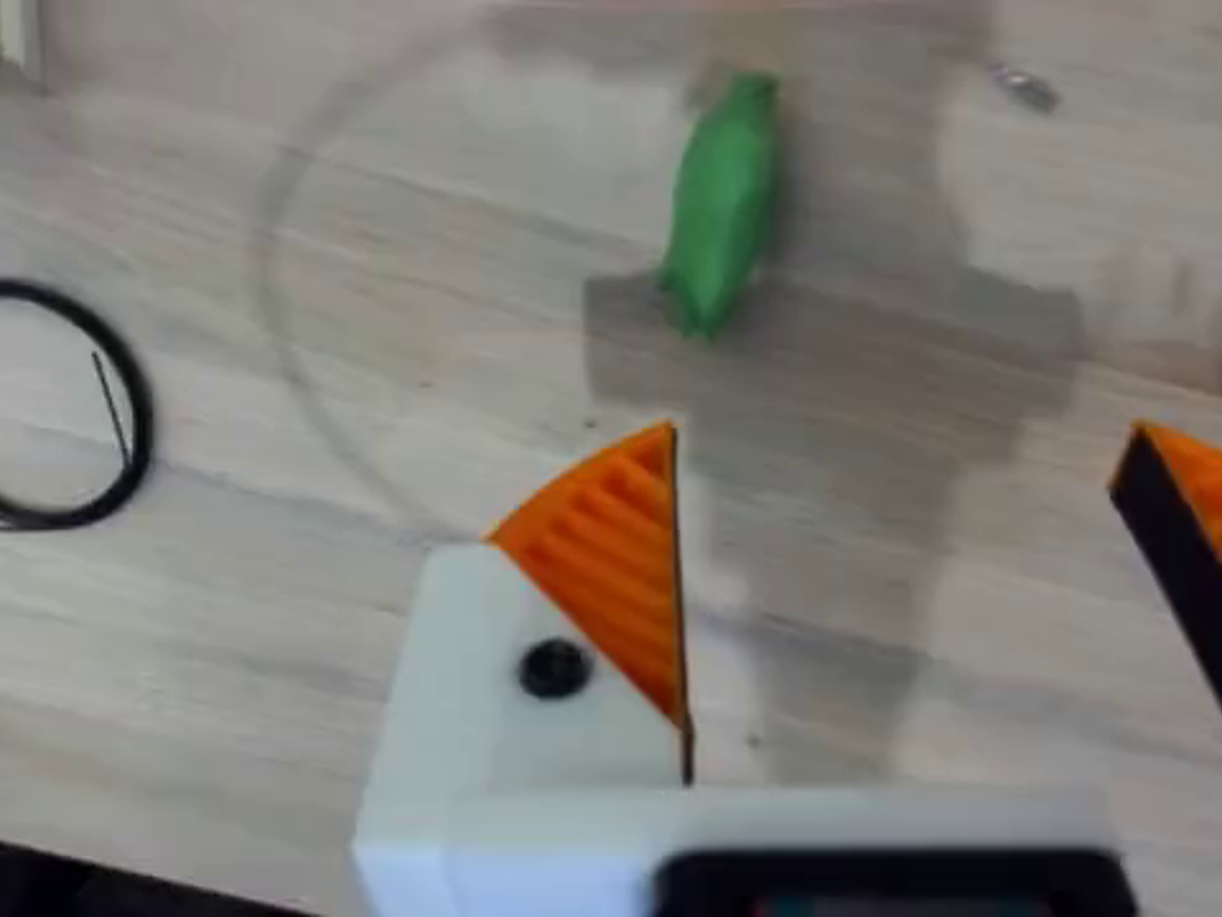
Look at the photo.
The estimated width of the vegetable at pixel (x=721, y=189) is 4 cm.
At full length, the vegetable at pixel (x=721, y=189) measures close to 10 cm.
